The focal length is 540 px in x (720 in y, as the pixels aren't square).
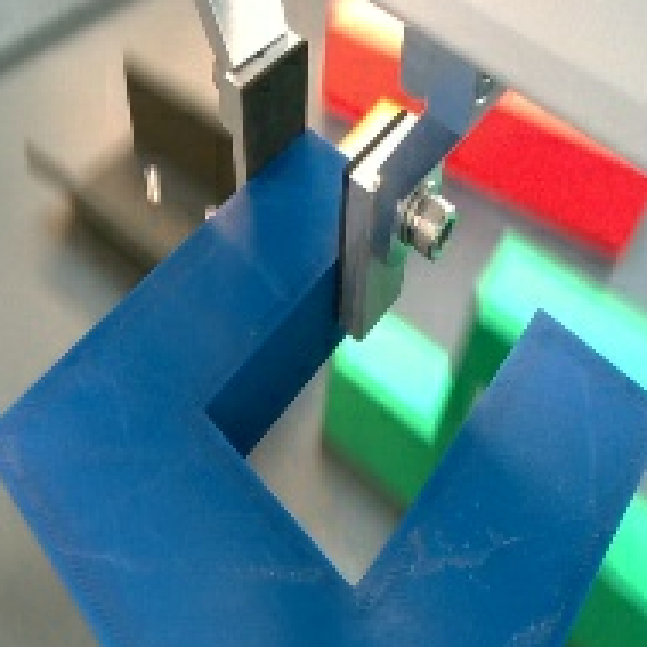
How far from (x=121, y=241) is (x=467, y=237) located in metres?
0.216

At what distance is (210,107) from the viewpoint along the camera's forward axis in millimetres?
325

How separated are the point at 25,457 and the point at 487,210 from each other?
0.328m

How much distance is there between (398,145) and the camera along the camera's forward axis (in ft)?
0.404

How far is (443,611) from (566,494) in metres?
0.034

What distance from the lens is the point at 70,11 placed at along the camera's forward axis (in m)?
0.460

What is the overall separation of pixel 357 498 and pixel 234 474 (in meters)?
0.145

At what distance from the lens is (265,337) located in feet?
0.426

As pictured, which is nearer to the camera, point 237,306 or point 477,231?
point 237,306

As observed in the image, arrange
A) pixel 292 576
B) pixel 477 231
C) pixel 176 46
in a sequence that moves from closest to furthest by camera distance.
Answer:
pixel 292 576 < pixel 477 231 < pixel 176 46

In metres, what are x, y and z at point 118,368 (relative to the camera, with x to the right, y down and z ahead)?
(-0.049, 0.008, 0.123)

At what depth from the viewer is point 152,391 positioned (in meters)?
0.121

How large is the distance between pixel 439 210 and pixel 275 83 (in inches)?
2.02

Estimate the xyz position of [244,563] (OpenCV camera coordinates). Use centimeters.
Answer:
(-1.6, 3.6, 10.4)

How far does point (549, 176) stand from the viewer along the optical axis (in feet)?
1.178

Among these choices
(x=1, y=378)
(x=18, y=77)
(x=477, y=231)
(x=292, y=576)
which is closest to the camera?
(x=292, y=576)

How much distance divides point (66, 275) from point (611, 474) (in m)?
0.289

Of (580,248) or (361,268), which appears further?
(580,248)

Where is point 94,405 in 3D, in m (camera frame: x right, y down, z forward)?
(-0.053, 0.014, 0.118)

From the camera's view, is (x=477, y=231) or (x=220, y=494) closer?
(x=220, y=494)

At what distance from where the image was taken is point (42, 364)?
0.887 feet

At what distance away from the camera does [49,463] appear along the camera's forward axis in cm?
11.1

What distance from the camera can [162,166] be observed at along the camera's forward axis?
1.178ft
